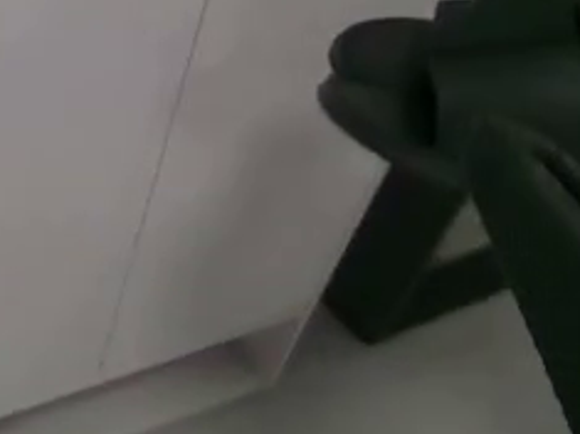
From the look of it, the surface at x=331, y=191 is 0.61 meters from the camera.
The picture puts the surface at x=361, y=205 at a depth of 0.66 meters.
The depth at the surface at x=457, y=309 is 1.01 meters.
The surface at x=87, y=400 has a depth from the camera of 0.71 meters.
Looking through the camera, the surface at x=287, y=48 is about 0.47 meters away.
